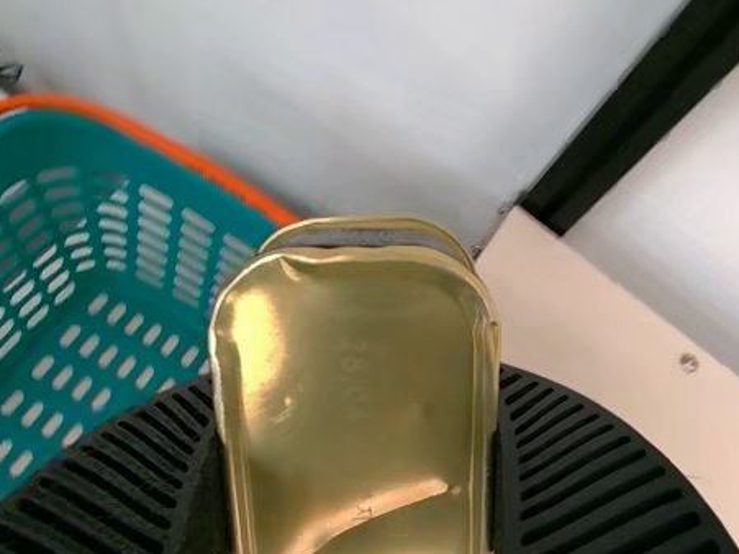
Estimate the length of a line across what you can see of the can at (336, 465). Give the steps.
Real size ≈ 4.5 cm
Edges: (228, 471), (489, 457)
Size in pixels = √((489 - 228)² + (471 - 457)²) = 261 px
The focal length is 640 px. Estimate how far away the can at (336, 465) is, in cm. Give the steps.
Depth = focal length · real size / size in pixels = 640 · 4.5 / 261 = 11.0 cm
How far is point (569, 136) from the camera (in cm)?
43.9
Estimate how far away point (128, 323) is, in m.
0.554
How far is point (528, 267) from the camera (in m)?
0.435
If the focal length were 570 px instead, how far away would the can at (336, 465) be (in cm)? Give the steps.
Depth = focal length · real size / size in pixels = 570 · 4.5 / 261 = 9.8 cm
